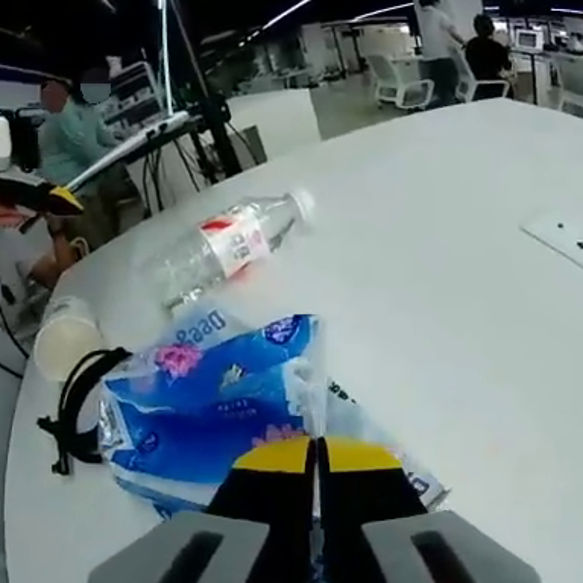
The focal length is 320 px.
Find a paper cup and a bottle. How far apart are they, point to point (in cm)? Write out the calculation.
Paper cup: at (69, 336), depth ~ 23.1 cm
Bottle: at (248, 233), depth ~ 28.0 cm
Gap across the image ~ 18.9 cm
Depth gap = 28.0 - 23.1 = 4.9 cm
Distance = sqrt(gap across the image**2 + depth gap**2) = sqrt(18.9**2 + 4.9**2) = 19.5 cm
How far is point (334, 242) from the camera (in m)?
0.305
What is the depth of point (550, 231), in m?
0.234
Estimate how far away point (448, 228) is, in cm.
27.7
